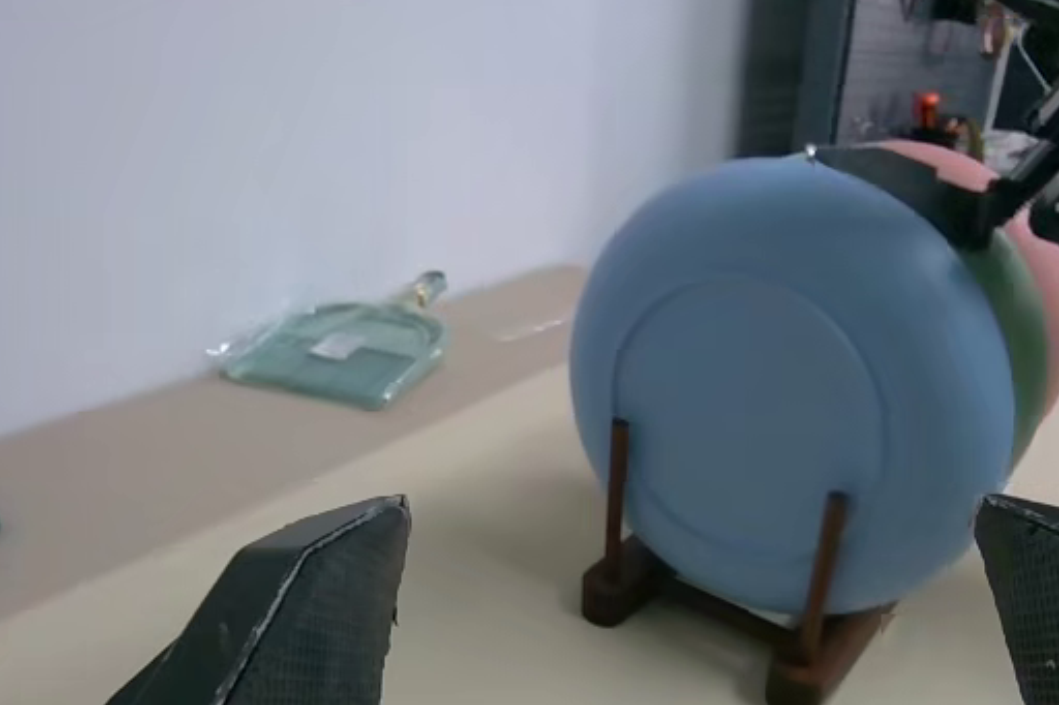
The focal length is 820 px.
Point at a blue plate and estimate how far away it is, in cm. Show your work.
Position in the image: (793, 344)
Edges: (672, 190), (916, 587)
Size in the image = sqrt((916 - 672)**2 + (587 - 190)**2) = 466 px
Actual size ~ 17.9 cm
Distance = focal length * actual size / size in the image = 820 * 17.9 / 466 = 31.5 cm
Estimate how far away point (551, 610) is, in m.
0.376
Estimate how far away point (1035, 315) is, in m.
0.324
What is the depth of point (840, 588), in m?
0.322
